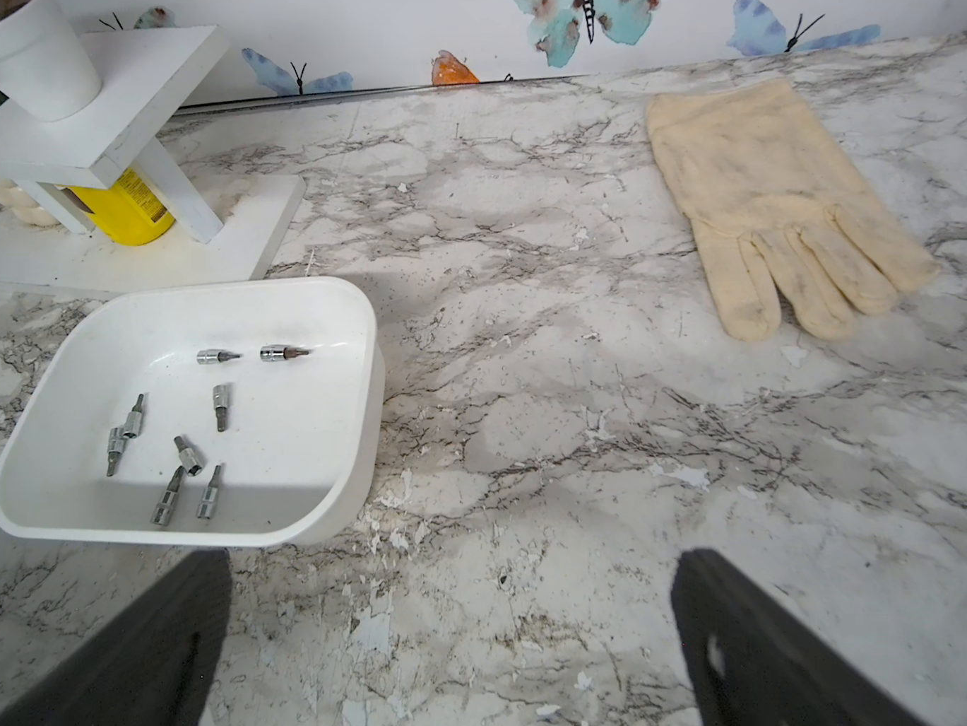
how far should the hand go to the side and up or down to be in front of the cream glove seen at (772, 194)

The alignment correction needed for the cream glove seen at (772, 194) in the gripper's own frame is 249 millimeters right and 0 millimeters up.

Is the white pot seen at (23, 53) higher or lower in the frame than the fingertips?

The white pot seen at (23, 53) is higher in the frame.

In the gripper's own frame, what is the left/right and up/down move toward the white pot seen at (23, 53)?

Aiming the tool tip at the white pot seen at (23, 53) without moving forward requires 253 millimeters left and 89 millimeters up.

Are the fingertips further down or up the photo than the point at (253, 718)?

In the photo, the fingertips appear further up.

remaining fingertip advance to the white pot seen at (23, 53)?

In the pointing direction, the distance still to close between the jaws and the white pot seen at (23, 53) is 256 millimeters.

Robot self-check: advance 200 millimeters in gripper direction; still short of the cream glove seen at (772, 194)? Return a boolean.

true

